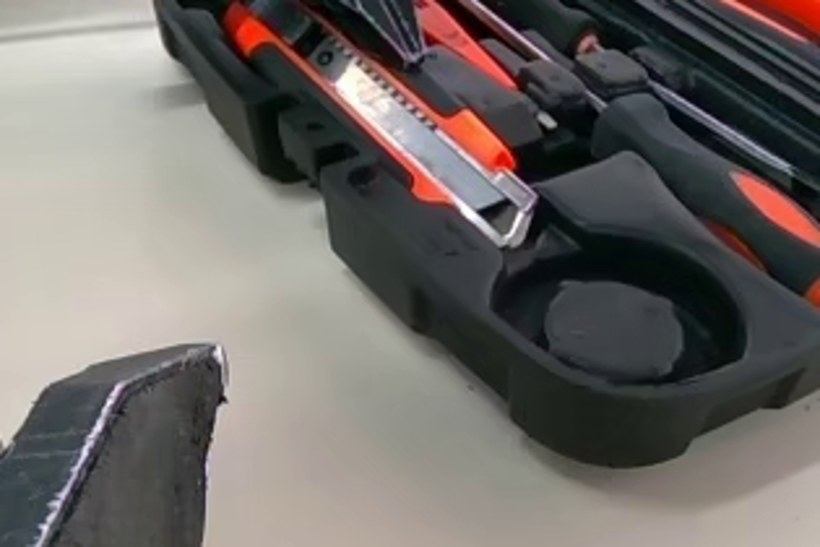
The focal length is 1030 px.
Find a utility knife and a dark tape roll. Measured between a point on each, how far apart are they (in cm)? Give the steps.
Utility knife: pixel (396, 121), depth ≈ 27.4 cm
Dark tape roll: pixel (613, 324), depth ≈ 24.0 cm
Offset across the image ≈ 7.6 cm
Depth offset = 27.4 − 24.0 = 3.4 cm
Total distance = √(offset across the image² + depth offset²) = √(7.6² + 3.4²) = 8.3 cm
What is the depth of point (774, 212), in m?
0.255
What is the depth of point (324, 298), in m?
0.263
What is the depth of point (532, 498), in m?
0.223
